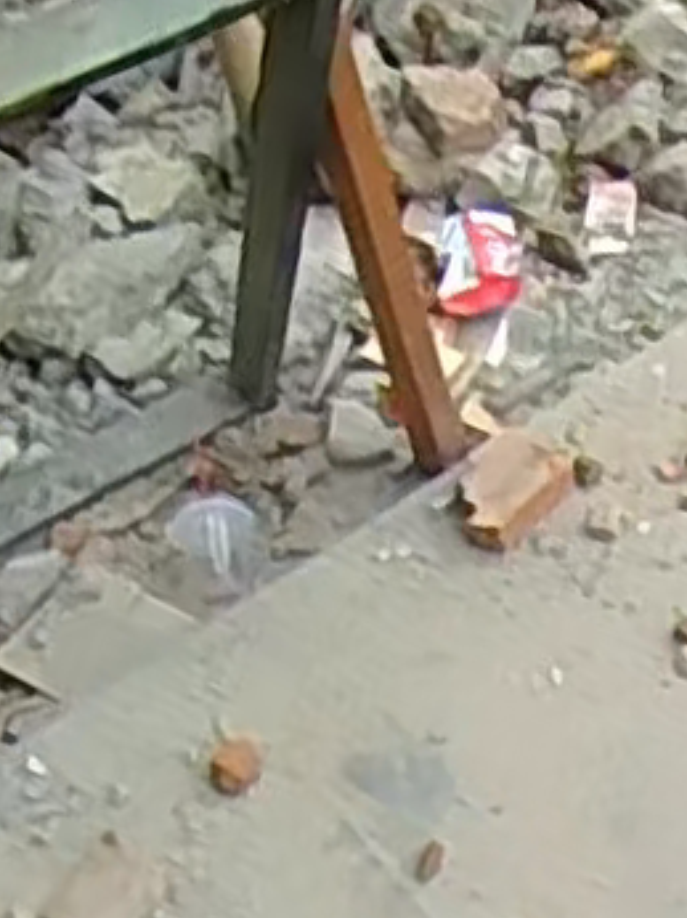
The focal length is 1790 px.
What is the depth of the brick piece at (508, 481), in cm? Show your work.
Edge pixels: (465, 535), (560, 444)
Real span ~ 13.6 cm
Span in pixels = sqrt((560 - 465)**2 + (535 - 444)**2) = 132 px
Distance = focal length * real span / span in pixels = 1790 * 13.6 / 132 = 184.4 cm
